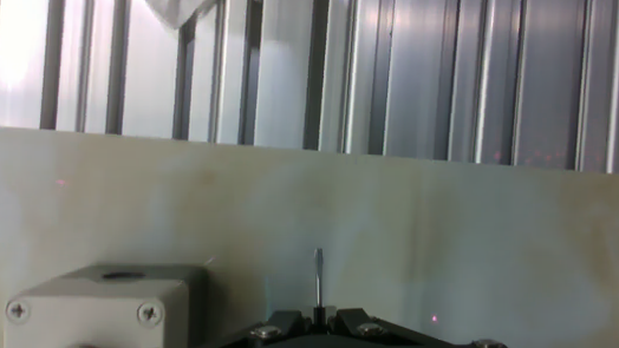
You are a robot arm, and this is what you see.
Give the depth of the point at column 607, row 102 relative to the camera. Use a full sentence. The point at column 607, row 102 has a depth from the camera of 0.317 m.
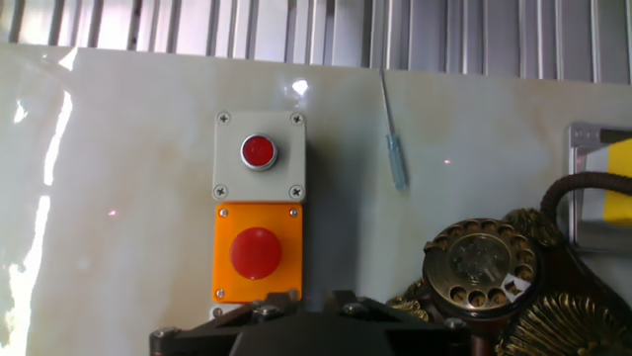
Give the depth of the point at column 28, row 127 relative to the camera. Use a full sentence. The point at column 28, row 127 has a depth from the camera of 0.434 m.
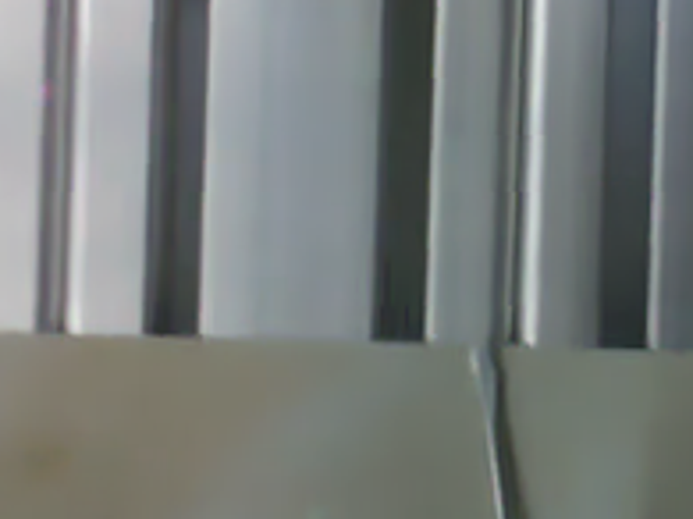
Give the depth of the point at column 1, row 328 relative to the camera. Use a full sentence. The point at column 1, row 328 has a depth from the camera of 0.295 m.
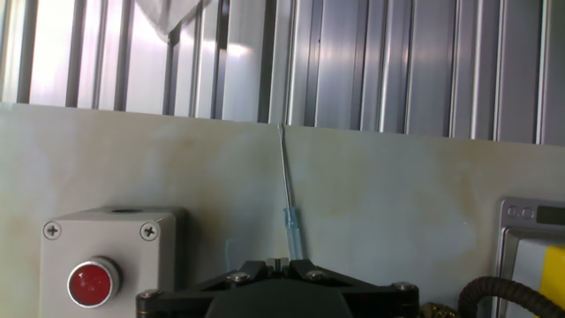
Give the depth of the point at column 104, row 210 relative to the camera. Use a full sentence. The point at column 104, row 210 has a depth from the camera of 0.299 m.
